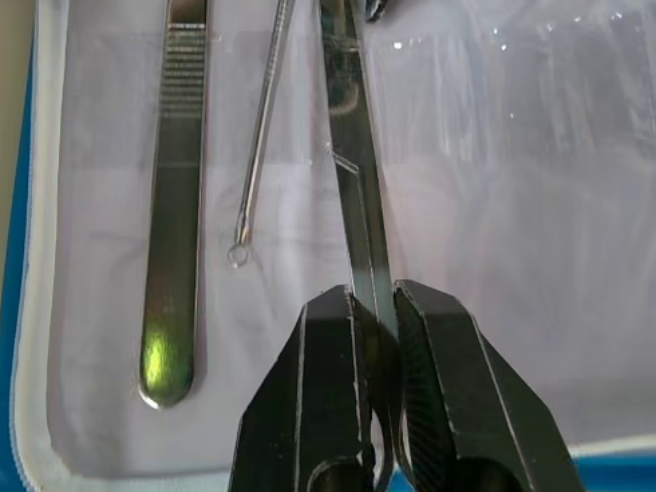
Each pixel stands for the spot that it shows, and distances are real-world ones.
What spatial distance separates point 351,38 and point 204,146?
0.04m

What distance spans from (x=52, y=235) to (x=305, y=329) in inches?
2.81

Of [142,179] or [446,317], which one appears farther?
[142,179]

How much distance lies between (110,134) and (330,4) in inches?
2.44

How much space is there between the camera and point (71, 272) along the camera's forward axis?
0.11 m

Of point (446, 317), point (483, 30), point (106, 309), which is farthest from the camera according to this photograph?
point (483, 30)

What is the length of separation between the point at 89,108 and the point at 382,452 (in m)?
0.10

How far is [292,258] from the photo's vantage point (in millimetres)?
121

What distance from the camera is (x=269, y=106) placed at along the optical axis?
12.8 cm

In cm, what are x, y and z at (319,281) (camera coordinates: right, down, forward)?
(-0.2, 0.8, 11.9)

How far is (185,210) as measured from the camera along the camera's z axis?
12.0cm

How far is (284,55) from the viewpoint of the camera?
130 mm

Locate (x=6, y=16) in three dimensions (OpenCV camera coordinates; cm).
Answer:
(-7.8, -5.5, 12.6)

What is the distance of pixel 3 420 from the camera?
0.357ft

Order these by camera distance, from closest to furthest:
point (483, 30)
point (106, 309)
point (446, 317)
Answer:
1. point (446, 317)
2. point (106, 309)
3. point (483, 30)

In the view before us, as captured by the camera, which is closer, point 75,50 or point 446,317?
point 446,317

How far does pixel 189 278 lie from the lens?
0.12 metres

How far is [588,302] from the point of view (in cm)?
12.5

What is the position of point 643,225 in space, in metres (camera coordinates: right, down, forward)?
(0.078, -0.005, 0.130)

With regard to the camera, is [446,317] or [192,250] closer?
[446,317]

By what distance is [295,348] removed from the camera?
7.4 centimetres

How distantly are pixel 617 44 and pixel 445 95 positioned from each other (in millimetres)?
49

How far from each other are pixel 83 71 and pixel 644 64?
0.14 metres
